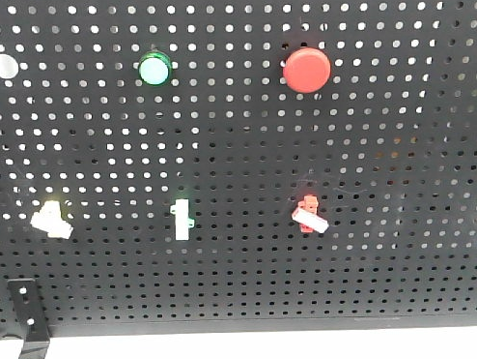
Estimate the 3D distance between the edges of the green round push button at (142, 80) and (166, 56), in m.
0.028
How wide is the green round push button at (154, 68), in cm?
2.8
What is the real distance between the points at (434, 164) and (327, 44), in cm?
17.1
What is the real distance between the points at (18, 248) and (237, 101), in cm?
28.0
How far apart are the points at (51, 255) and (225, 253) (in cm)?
18.4
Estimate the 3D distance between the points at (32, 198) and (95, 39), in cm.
18.1
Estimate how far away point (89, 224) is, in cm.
48.0
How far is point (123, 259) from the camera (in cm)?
50.3
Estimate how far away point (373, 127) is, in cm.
44.1
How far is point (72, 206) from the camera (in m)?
0.473
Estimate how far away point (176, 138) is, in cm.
43.9
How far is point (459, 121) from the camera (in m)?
0.445
